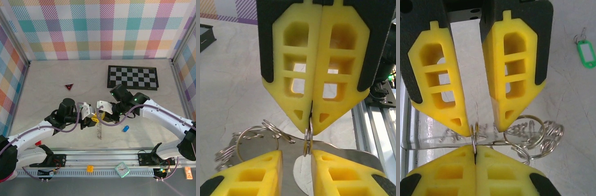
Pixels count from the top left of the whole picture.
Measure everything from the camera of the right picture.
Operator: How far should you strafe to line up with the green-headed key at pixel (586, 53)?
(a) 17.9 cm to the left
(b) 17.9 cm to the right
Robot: (b)
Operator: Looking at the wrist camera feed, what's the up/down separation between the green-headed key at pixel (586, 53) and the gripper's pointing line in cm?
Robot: 0.1 cm up.
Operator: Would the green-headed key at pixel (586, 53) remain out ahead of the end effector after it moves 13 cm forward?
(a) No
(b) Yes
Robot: (b)
